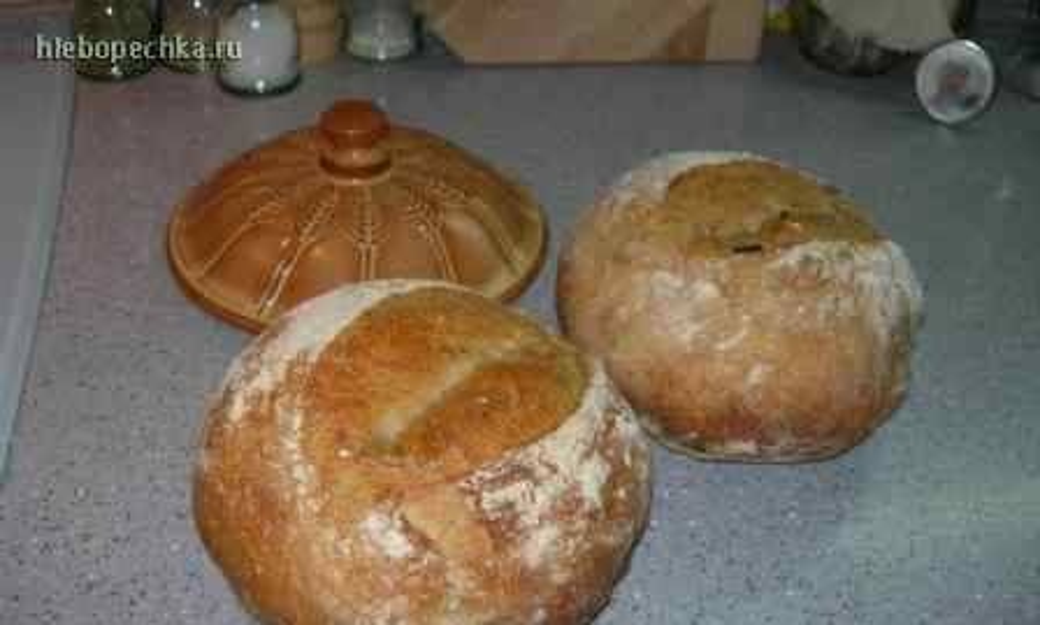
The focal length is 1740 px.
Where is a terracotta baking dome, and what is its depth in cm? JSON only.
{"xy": [349, 217], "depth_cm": 94.6}
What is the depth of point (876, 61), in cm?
126.8
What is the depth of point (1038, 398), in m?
0.990
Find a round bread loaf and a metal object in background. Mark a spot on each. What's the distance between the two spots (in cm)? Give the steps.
Round bread loaf: pixel (419, 468), depth ~ 78.2 cm
Metal object in background: pixel (955, 82), depth ~ 120.9 cm
Offset across the image ~ 41.7 cm
Depth offset = 120.9 - 78.2 = 42.7 cm
Straight-line distance = sqrt(offset across the image**2 + depth offset**2) = sqrt(41.7**2 + 42.7**2) = 59.7 cm
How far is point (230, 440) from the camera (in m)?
0.809
